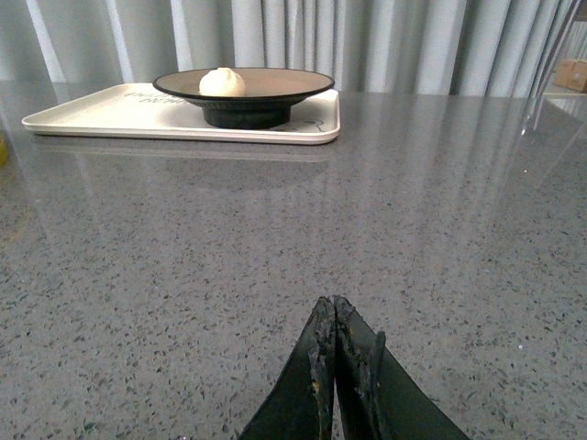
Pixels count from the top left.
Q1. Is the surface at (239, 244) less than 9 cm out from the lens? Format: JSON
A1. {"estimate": false}

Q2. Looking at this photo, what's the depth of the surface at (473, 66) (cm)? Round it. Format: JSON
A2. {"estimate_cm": 63}

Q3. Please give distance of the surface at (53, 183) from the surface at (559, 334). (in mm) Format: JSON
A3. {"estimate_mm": 358}

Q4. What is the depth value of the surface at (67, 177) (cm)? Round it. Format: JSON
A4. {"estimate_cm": 31}

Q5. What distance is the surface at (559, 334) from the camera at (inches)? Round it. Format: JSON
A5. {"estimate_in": 6}

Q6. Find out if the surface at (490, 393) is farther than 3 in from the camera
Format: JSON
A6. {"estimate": true}

